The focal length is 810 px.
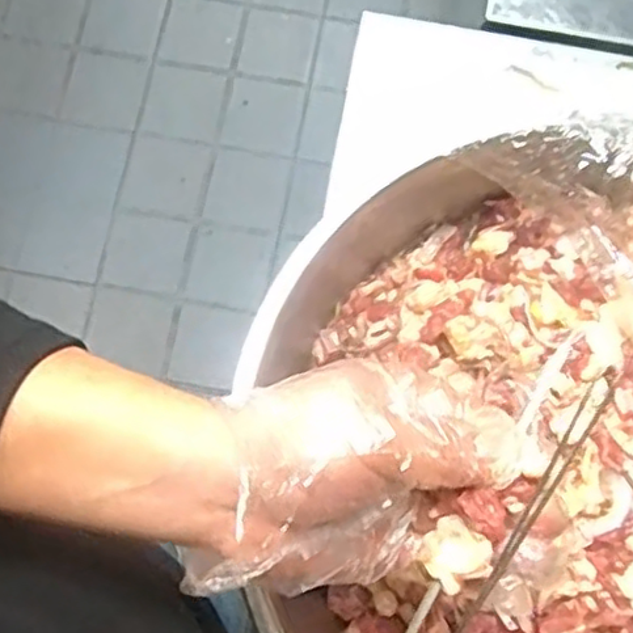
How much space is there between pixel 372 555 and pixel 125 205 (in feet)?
4.165

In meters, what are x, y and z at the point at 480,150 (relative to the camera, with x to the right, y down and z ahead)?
(0.095, -0.096, 0.467)

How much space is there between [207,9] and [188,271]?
0.546m

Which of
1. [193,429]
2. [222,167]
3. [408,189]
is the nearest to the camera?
[193,429]

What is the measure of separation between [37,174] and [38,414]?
1350mm

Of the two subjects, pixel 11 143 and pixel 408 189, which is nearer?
pixel 408 189

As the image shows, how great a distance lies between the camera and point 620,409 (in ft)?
1.579

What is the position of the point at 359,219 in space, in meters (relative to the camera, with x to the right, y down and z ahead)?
(0.025, -0.055, 0.464)

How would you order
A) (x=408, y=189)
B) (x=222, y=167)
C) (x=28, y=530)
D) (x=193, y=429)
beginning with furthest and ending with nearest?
1. (x=222, y=167)
2. (x=408, y=189)
3. (x=28, y=530)
4. (x=193, y=429)

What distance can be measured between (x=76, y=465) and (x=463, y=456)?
0.145 metres

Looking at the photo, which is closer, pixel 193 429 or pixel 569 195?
pixel 193 429

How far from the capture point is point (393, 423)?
0.290 m

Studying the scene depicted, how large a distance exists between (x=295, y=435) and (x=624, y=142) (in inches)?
11.63

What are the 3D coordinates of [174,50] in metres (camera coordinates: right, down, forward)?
(-0.273, -0.516, 1.611)

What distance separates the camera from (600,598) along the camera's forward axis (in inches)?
18.15

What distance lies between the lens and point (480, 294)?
0.508 meters

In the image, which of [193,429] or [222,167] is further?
[222,167]

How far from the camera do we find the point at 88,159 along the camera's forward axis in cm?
154.6

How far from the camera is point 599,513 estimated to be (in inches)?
18.34

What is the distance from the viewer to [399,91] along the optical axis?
2.147ft

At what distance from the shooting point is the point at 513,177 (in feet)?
1.567

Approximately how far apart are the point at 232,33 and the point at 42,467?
146.1 cm

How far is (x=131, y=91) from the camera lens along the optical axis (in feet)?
5.160
